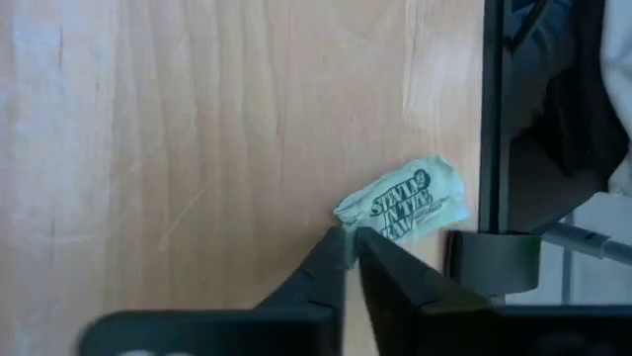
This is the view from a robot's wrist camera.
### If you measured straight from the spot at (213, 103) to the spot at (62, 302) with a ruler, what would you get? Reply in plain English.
Just about 5.2 centimetres.

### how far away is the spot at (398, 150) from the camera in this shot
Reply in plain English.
Depth: 9.7 centimetres.

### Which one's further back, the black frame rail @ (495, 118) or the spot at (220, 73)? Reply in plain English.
I'd go with the black frame rail @ (495, 118).

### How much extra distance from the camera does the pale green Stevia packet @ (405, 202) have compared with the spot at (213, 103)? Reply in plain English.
Estimated 2.6 centimetres.

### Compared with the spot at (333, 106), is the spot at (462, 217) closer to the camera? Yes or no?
no

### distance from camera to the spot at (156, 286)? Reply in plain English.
Close to 7.3 centimetres.

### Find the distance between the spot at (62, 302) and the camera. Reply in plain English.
I'd estimate 6.6 centimetres.

